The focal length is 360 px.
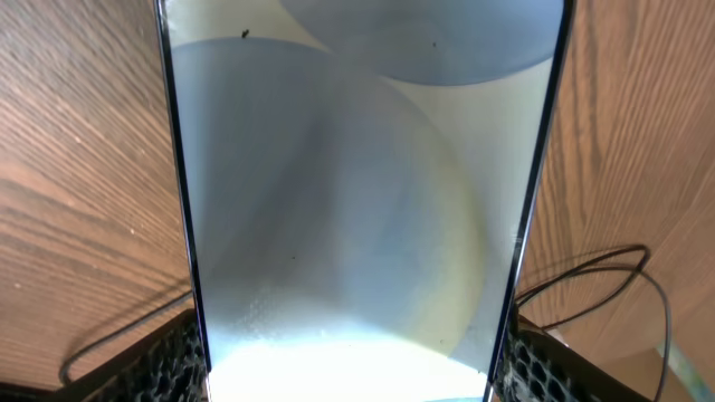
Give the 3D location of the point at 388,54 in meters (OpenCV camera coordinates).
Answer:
(0.006, -0.028, 0.068)

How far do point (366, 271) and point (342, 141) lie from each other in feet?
0.100

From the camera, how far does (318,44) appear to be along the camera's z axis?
6.7cm

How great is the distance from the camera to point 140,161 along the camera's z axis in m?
0.170

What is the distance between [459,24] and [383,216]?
40 millimetres

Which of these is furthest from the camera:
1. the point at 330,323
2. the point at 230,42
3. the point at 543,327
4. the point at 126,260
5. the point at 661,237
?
the point at 543,327

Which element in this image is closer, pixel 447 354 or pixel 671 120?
pixel 447 354

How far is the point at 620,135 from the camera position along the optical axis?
0.232 m

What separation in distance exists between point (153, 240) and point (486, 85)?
8.12 inches

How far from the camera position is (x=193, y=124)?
7.2cm

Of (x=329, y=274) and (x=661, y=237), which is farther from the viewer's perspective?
(x=661, y=237)

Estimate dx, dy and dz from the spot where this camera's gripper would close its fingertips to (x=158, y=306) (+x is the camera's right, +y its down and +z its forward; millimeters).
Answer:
(-143, 42, 164)

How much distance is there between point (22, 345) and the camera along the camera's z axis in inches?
10.20

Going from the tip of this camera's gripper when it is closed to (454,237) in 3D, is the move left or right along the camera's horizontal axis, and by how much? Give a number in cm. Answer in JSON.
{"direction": "right", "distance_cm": 2.2}

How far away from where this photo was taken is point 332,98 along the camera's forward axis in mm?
71

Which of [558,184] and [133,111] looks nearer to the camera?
[133,111]

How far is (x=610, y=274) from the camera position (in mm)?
407

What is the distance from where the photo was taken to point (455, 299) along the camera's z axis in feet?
0.279

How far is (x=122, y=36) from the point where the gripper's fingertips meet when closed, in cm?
13.1

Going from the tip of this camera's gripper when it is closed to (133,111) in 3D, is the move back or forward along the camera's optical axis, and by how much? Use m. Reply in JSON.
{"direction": "forward", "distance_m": 0.056}

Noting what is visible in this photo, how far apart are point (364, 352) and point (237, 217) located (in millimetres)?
46

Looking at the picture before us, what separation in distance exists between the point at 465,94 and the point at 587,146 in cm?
20.7

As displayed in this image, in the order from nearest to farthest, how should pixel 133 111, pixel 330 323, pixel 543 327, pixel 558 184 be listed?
1. pixel 330 323
2. pixel 133 111
3. pixel 558 184
4. pixel 543 327

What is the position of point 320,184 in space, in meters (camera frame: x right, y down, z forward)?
(-0.008, -0.004, 0.076)

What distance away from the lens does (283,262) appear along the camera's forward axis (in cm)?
8.3

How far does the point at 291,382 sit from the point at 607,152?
0.249 meters

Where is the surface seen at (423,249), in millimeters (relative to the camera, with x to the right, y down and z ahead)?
(15, 11, 81)
